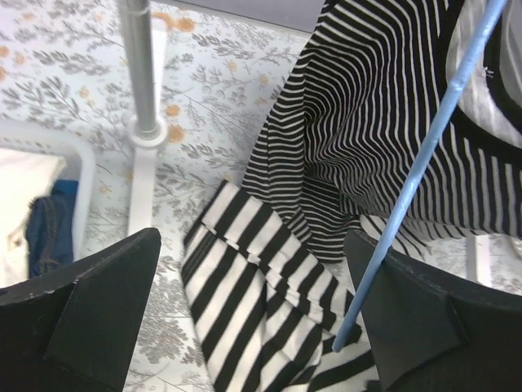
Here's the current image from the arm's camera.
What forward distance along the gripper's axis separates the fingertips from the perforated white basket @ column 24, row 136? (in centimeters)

18.6 centimeters

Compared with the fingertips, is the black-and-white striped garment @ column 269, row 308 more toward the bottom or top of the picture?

bottom

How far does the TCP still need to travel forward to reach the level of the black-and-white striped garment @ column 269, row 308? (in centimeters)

8.1 centimeters

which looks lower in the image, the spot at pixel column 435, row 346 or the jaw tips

the spot at pixel column 435, row 346

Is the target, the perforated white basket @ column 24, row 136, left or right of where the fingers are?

left

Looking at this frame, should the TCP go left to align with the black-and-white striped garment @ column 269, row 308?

no

